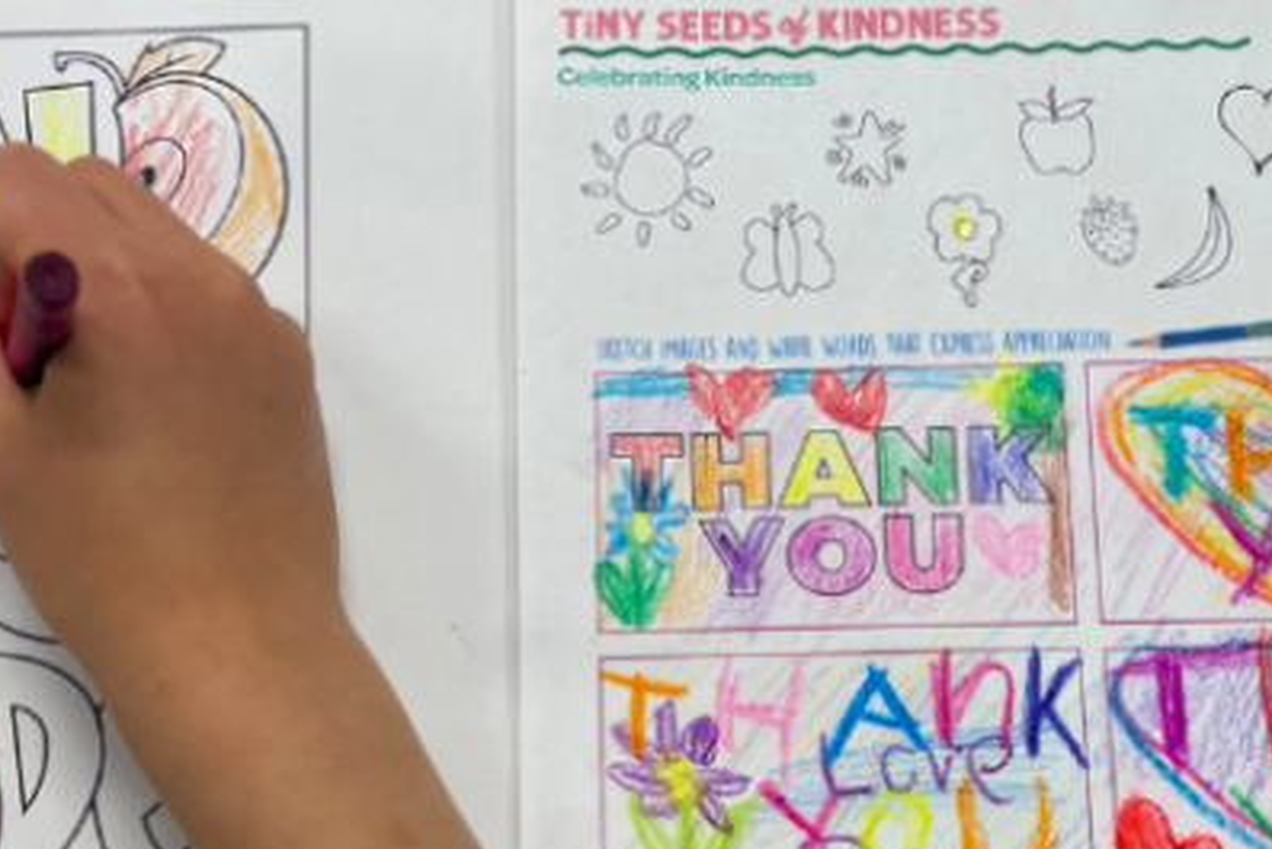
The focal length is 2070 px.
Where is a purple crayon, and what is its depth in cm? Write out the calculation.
Position in the image: (43, 315)
Endpoints: (24, 382), (59, 254)
Apparent span = √((59 - 24)² + (382 - 254)²) = 133 px
True span ≈ 2.3 cm
Depth = focal length · true span / apparent span = 2070 · 2.3 / 133 = 35.8 cm
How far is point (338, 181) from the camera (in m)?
0.436
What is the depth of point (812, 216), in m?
0.439
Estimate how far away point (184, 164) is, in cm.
43.7
